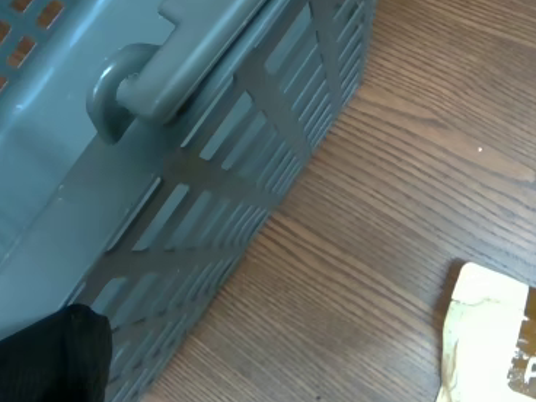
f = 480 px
1. Should the end effector go left or right so it's aligned with the grey plastic basket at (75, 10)?
Left.
2. Tell me how far into the scene the grey plastic basket sits, measured from the camera. Use mm.
382 millimeters.
